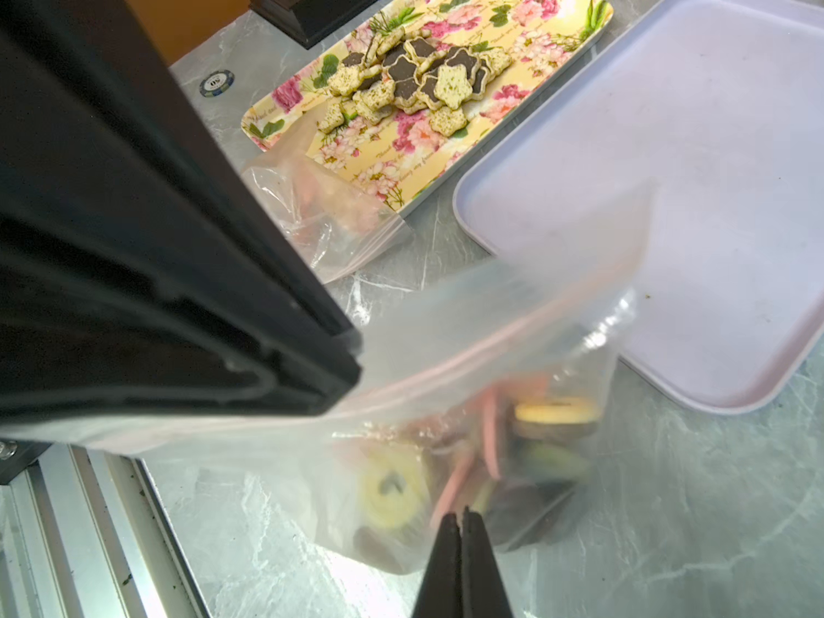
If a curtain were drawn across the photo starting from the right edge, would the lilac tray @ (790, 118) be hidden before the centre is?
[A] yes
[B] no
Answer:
A
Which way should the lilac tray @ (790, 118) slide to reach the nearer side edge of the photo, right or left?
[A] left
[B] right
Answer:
B
